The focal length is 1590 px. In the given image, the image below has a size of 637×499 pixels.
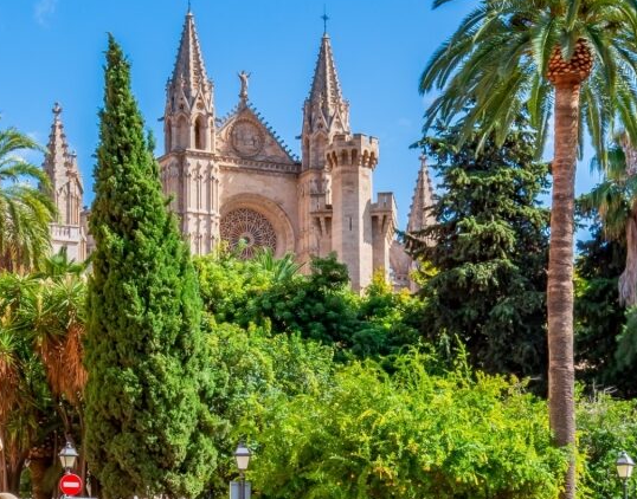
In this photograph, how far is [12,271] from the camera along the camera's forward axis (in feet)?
172

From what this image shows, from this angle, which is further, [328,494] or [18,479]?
[18,479]

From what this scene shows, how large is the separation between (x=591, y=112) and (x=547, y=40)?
2878 mm

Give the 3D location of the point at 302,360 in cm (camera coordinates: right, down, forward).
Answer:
(-49, 337, 4836)

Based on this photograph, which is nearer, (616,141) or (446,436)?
(446,436)

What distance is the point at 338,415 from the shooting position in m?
33.6

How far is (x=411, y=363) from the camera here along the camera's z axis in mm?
39170

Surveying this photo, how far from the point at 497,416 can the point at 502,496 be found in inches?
73.5

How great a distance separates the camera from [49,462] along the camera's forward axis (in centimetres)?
5269

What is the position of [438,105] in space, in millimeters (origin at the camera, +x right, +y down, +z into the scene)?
(2555, -3063, 34268)

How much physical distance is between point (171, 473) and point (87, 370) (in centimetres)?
412

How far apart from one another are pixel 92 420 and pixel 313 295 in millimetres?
17521

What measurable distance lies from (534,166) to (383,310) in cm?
829

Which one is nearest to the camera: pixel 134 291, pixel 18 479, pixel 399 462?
pixel 399 462

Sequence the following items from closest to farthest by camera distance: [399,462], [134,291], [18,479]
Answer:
1. [399,462]
2. [134,291]
3. [18,479]

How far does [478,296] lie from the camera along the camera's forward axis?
55.1 meters

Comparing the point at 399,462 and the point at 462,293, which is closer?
the point at 399,462

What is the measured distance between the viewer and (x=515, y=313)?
53.7 metres

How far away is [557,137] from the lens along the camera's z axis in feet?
109

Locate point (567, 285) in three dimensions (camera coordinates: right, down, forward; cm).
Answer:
(513, 75, 3309)

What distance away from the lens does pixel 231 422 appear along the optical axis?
44826 millimetres

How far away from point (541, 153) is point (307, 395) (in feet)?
26.8

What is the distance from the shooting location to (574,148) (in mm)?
32999
